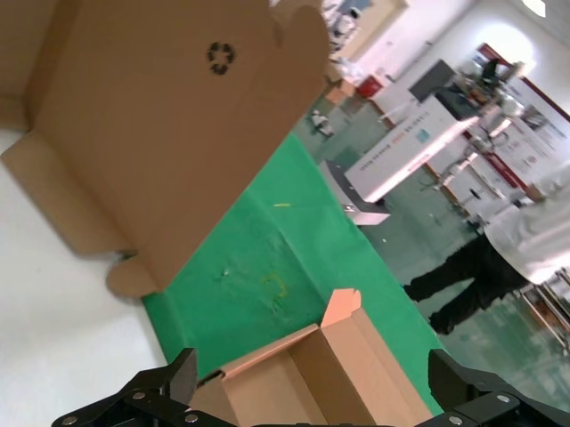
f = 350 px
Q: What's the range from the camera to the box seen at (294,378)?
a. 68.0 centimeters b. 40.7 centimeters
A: b
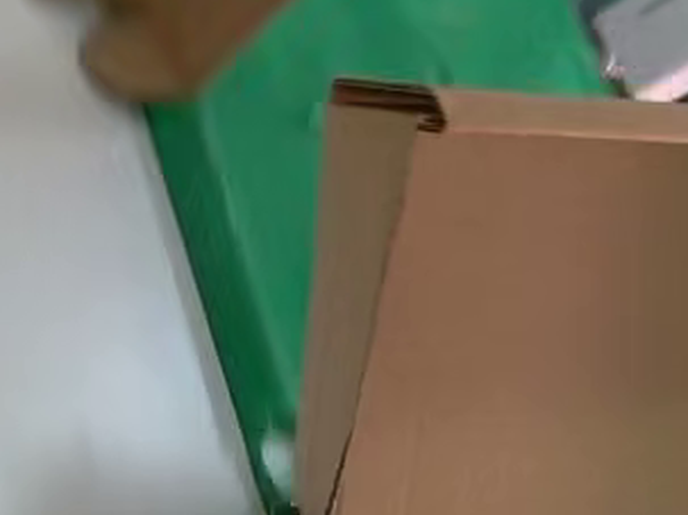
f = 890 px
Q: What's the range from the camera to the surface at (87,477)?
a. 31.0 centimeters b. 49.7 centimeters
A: a
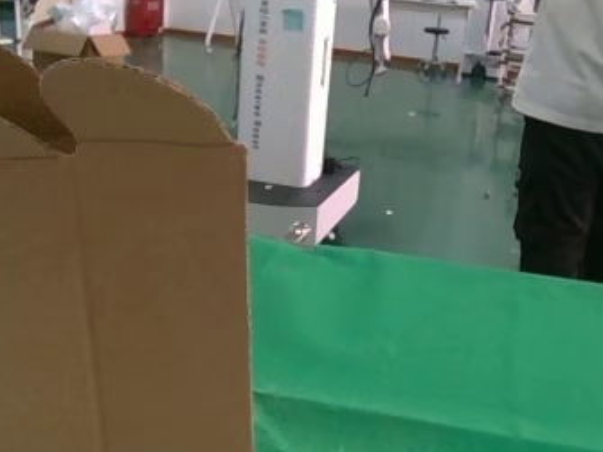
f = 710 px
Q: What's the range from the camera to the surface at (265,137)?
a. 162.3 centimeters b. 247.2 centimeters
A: b
